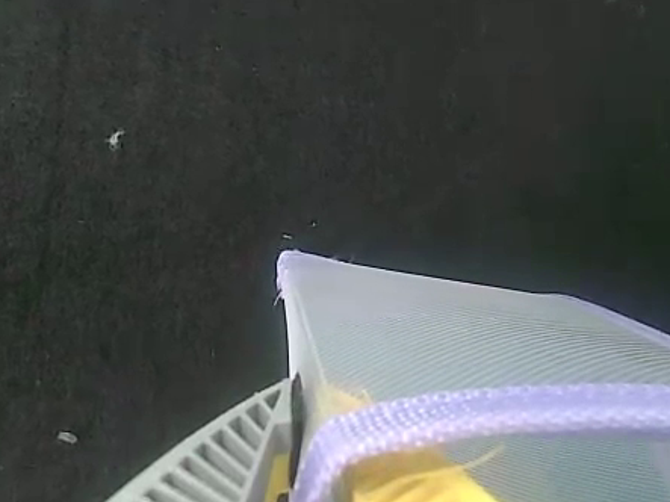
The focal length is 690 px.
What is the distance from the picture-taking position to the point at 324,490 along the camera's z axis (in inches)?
4.00

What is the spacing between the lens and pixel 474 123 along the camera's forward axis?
0.337 meters

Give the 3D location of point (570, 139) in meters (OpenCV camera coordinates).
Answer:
(0.117, -0.055, 0.339)

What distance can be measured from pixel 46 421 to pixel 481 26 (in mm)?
272

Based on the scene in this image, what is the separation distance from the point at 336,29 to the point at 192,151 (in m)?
0.092

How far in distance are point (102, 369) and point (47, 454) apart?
40mm

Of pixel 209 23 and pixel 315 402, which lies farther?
pixel 209 23

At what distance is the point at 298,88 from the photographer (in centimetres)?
33.1

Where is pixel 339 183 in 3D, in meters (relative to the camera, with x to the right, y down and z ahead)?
(0.002, -0.032, 0.327)

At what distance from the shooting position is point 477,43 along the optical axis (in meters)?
0.344

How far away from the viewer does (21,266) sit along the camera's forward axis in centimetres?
30.5

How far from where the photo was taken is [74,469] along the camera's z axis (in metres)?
0.291

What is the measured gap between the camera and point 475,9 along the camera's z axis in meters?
0.347

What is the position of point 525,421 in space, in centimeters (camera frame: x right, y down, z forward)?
(2.9, 2.6, 10.2)

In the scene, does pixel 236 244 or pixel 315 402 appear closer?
pixel 315 402

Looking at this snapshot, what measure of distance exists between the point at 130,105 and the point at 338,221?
0.352 ft

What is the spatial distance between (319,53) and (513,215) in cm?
12.2

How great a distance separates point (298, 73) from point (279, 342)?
0.128m

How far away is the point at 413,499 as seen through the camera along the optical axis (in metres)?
0.094

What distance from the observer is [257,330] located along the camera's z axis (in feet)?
1.011

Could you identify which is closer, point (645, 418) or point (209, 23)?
point (645, 418)
